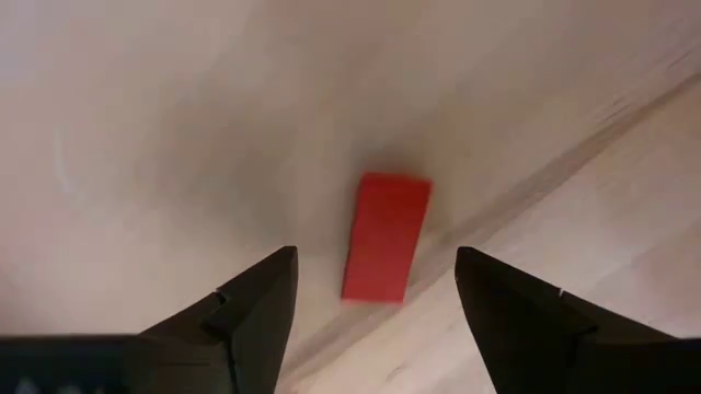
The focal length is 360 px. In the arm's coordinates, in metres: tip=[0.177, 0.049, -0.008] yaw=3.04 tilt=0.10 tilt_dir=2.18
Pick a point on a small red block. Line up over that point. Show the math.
Small red block: pixel (386, 236)
Going straight down, the gripper lands at: (378, 251)
Offset right in the image ≈ 0.003 m
Offset up in the image ≈ 0.004 m
Image right, in the arm's axes = (cos(yaw), sin(yaw)) = (cos(3.04), sin(3.04)) = (-0.995, 0.101)
Image up, in the arm's axes = (-sin(yaw), cos(yaw)) = (-0.101, -0.995)
Move = offset right · image right + offset up · image up = 0.003 · (-0.995, 0.101) + 0.004 · (-0.101, -0.995) = (-0.003, -0.004) m
Target = tip + move = (0.177, 0.049) + (-0.003, -0.004) = (0.174, 0.045) m
Distance to move = √((-0.003)² + (-0.004)²) = 0.005 m
Lined up before the move (within 0.02 m)? 0.005 < 0.02, so yes
